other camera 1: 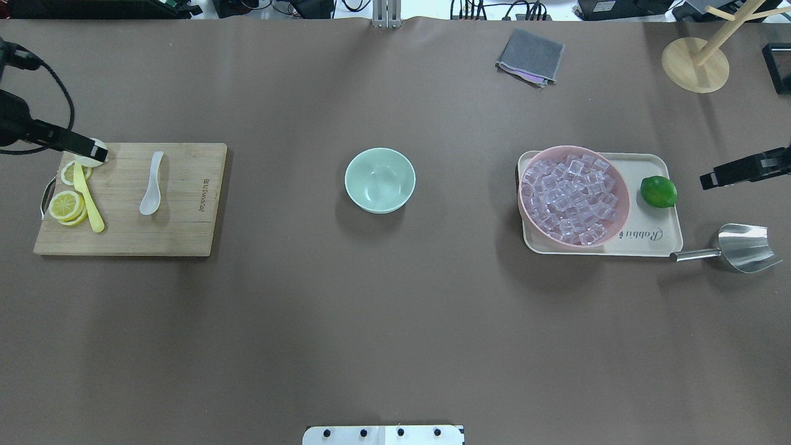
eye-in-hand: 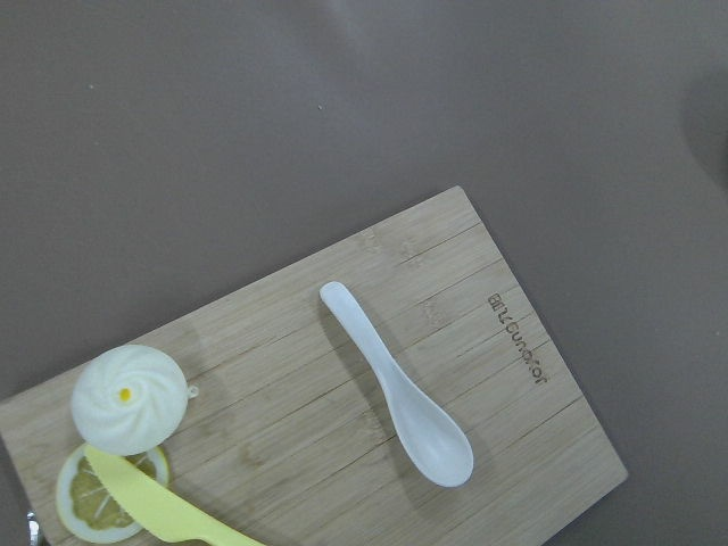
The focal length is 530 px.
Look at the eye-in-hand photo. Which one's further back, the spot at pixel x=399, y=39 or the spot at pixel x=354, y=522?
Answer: the spot at pixel x=399, y=39
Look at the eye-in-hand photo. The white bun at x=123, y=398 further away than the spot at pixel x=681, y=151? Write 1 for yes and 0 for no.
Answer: 0
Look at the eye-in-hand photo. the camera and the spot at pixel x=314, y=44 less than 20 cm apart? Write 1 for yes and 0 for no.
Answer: 0
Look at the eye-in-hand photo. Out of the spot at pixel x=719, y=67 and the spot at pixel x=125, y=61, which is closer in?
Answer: the spot at pixel x=125, y=61
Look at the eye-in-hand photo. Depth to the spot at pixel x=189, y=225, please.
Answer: around 35.6 cm
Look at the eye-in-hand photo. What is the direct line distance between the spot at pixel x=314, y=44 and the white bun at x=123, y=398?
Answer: around 29.2 cm
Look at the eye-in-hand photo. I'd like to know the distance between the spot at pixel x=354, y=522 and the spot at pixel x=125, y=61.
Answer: around 34.6 cm
